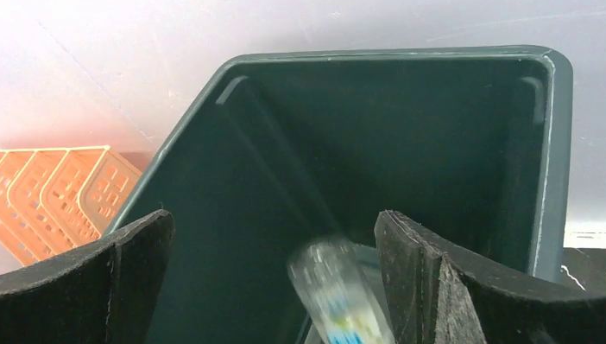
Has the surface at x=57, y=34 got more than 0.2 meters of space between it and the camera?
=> yes
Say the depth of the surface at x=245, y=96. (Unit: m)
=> 0.354
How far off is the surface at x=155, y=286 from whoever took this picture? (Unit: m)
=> 0.130
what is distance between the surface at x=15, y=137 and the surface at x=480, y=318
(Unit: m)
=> 0.728
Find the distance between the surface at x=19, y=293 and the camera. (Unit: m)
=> 0.066
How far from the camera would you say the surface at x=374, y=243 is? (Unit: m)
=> 0.525
